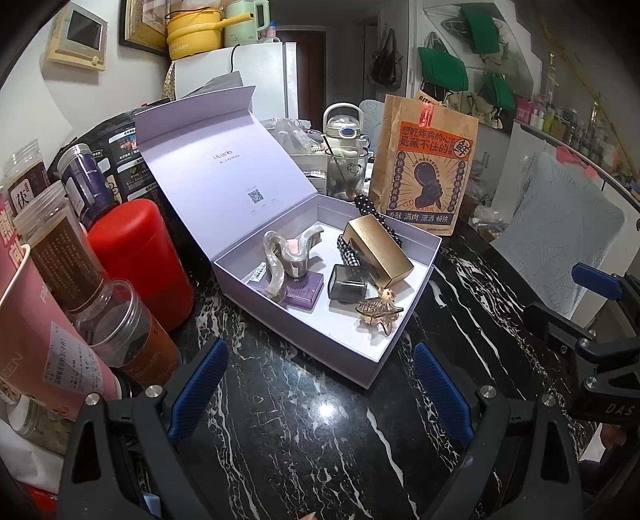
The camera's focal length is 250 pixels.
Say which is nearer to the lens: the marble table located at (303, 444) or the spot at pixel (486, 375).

The marble table located at (303, 444) is nearer.

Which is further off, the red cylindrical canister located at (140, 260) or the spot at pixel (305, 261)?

The spot at pixel (305, 261) is the farther one.

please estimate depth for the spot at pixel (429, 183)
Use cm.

Somewhere near 35.2cm.

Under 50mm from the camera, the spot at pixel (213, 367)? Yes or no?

no

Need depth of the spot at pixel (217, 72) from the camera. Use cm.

65.5cm from the camera.

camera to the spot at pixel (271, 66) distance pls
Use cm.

Roughly 71.2cm.

